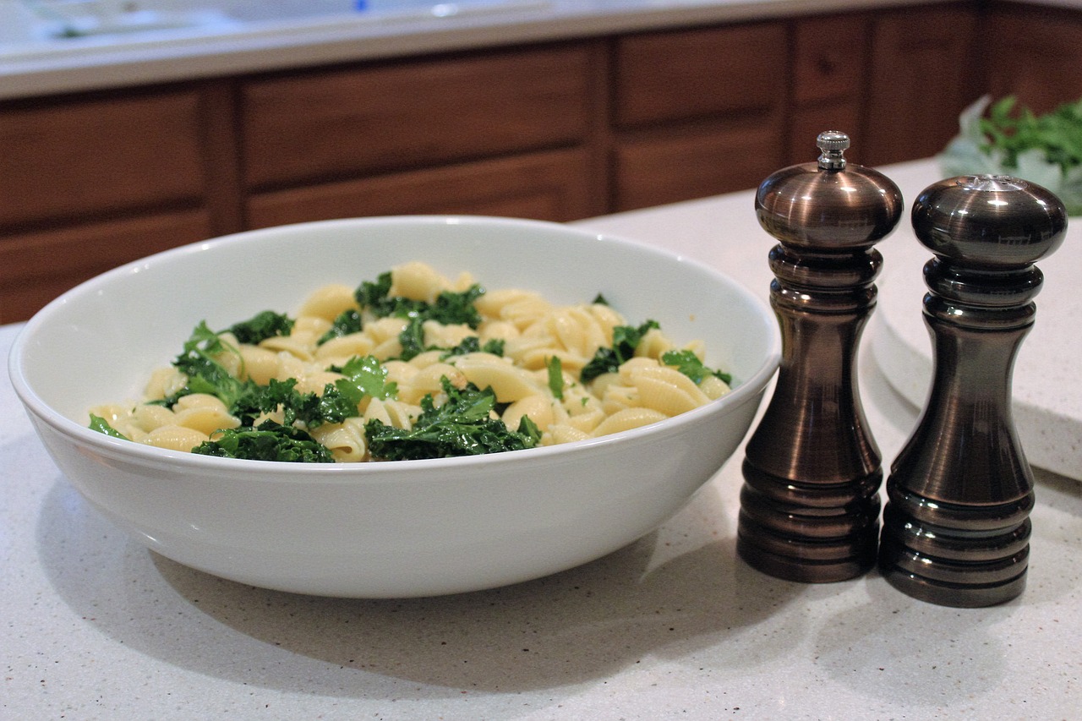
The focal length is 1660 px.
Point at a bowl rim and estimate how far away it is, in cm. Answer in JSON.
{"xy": [370, 469], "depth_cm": 57.8}
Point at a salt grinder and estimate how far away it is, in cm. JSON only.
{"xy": [818, 374], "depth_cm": 64.6}
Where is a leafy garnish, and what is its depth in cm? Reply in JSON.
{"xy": [451, 428], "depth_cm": 65.0}
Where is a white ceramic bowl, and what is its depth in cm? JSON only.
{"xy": [383, 498], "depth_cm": 58.4}
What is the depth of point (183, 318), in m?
0.826
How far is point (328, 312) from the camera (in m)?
0.855
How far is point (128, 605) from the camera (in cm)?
65.8
